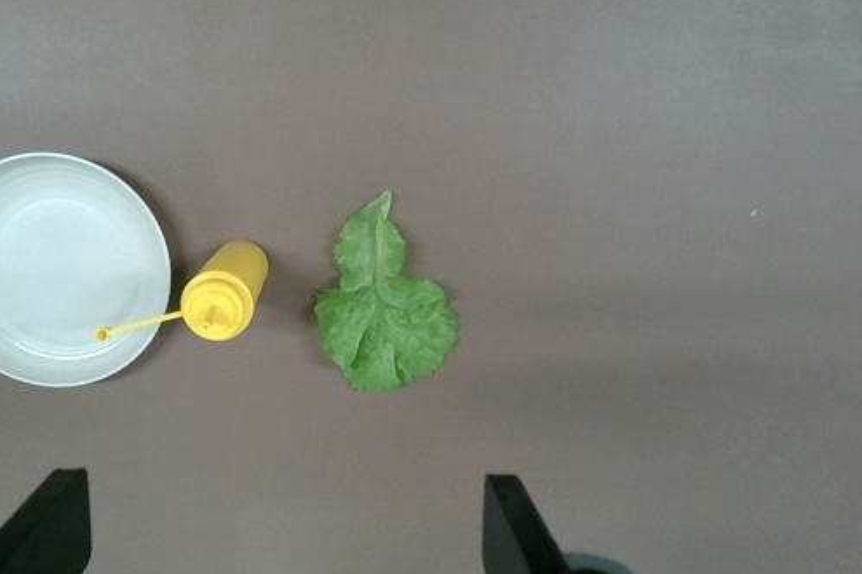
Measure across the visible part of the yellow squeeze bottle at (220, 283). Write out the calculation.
Physical size ≈ 4.4 cm
Opposite edges: (203, 268), (253, 312)
Size in the image = √((253 - 203)² + (312 - 268)²) = 67 px
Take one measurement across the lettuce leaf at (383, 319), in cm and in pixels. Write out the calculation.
Physical size ≈ 13.9 cm
Opposite edges: (339, 239), (416, 378)
Size in the image = √((416 - 339)² + (378 - 239)²) = 159 px
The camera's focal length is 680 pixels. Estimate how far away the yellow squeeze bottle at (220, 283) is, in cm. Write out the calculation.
Distance = focal length · physical size / size in the image = 680 · 4.4 / 67 = 44.7 cm
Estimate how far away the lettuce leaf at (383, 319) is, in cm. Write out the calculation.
Distance = focal length · physical size / size in the image = 680 · 13.9 / 159 = 59.4 cm
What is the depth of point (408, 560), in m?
0.63
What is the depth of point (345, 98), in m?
0.56
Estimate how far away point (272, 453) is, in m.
0.61
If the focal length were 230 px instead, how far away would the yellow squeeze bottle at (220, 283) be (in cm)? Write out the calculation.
Distance = focal length · physical size / size in the image = 230 · 4.4 / 67 = 15.1 cm
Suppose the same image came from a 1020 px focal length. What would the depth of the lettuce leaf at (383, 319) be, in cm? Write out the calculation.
Distance = focal length · physical size / size in the image = 1020 · 13.9 / 159 = 89.2 cm
